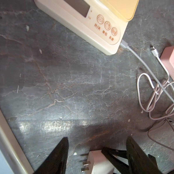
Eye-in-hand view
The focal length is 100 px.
Input: how much do we shift the wrist sideways to center the fingers on the adapter @ (97, 162)
Output: 0.1 cm to the right
Input: Tell me the along-axis distance from the gripper's tips to the adapter @ (97, 162).
(a) 2.6 cm
(b) 4.4 cm
Output: b
Input: In the picture from the camera on the wrist, what's the up/down difference between the adapter @ (97, 162) and the gripper's direction line?
(a) 12.2 cm up
(b) 12.2 cm down
Output: b
